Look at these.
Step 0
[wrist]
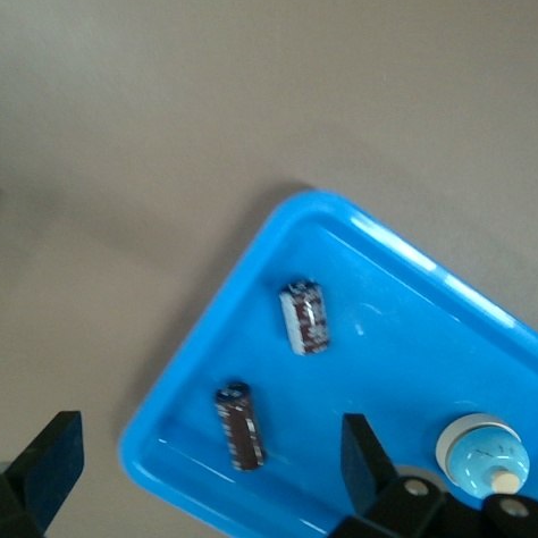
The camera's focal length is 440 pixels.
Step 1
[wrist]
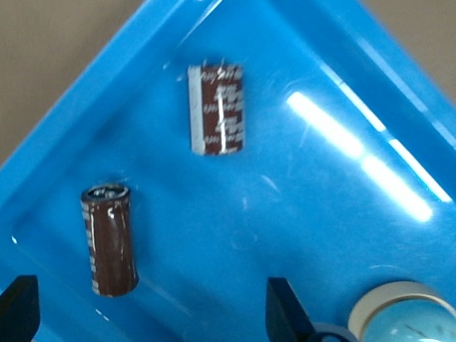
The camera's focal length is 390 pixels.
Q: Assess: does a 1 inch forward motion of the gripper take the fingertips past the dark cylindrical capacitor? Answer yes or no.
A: no
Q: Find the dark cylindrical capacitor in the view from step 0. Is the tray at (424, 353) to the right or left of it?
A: right
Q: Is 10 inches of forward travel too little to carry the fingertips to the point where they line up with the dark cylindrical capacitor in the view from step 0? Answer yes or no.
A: no
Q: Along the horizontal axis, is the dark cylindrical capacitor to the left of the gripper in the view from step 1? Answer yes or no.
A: yes
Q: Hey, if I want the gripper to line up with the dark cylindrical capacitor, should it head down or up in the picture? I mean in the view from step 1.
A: up
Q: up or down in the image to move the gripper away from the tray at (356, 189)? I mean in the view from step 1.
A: down
